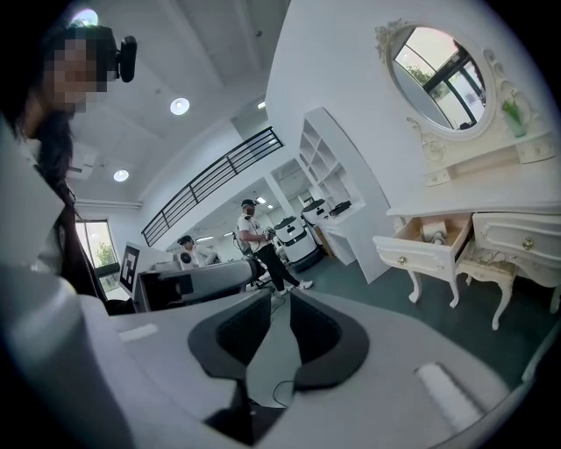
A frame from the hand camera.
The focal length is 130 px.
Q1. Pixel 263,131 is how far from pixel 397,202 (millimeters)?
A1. 3846mm

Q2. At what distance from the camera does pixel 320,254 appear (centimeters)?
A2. 253.8cm

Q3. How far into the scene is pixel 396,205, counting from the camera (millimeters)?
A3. 1025mm

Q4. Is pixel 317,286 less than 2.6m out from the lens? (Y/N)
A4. Y

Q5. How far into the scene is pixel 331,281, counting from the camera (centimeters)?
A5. 167.9cm

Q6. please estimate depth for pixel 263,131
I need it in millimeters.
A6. 3408mm

